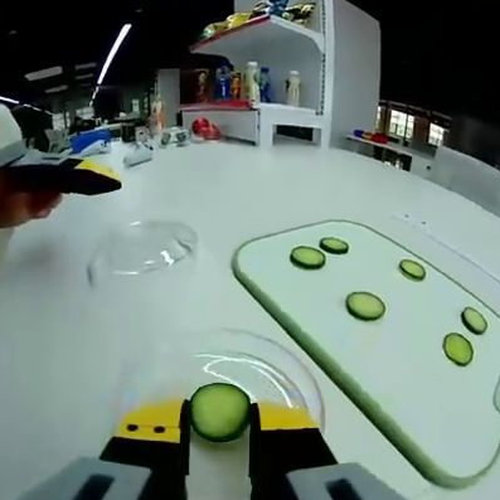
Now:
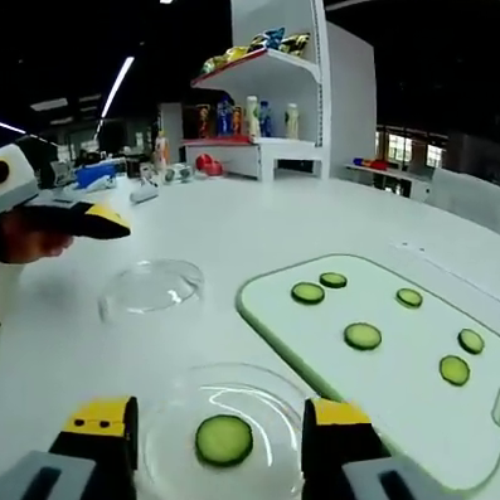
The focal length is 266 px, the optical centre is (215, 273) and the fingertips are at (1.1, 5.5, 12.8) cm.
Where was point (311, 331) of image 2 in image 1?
[311, 297]
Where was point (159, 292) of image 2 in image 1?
[151, 254]
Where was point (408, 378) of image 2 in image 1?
[411, 353]
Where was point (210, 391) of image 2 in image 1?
[205, 359]
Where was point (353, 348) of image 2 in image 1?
[355, 317]
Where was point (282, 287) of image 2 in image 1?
[281, 250]
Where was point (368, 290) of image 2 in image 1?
[370, 258]
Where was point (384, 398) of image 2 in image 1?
[387, 371]
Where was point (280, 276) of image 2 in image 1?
[278, 239]
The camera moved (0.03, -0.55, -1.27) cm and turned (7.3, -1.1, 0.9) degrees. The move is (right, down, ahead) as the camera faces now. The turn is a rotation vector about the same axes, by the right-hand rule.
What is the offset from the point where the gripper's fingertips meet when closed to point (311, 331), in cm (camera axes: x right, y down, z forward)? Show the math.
Match in image 1: (311, 297)
Lens distortion: small
Without the rotation = (311, 297) rotated by (-7.3, 1.1, -0.9) degrees = (319, 330)
Shift in x = 319 - 311 = 8 px, too small to triangulate
Depth ≈ 20.2 cm
Right of the camera ≈ 7.8 cm
Down from the camera ≈ 4.7 cm
From the fingertips = (right, down, depth) - fingertips = (7.8, 4.7, 20.2) - (1.1, 5.5, 12.8) = (6.7, -0.8, 7.4) cm
Between the fingers? no
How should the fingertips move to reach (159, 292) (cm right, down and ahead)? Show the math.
Match in image 1: (151, 254)
Lens distortion: small
Without the rotation = (151, 254) rotated by (-7.3, 1.1, -0.9) degrees = (156, 289)
Shift in x = 156 - 159 = -3 px, too small to triangulate
Depth ≈ 27.6 cm
Right of the camera = (x - centre x) · depth / focal length = (159 - 215) · 27.6 / 266 = -5.8 cm
Down from the camera = (y - centre y) · depth / focal length = (292 - 273) · 27.6 / 266 = 2.0 cm
From the fingertips = (right, down, depth) - fingertips = (-5.8, 2.0, 27.6) - (1.1, 5.5, 12.8) = (-6.9, -3.5, 14.8) cm
Between the fingers? no
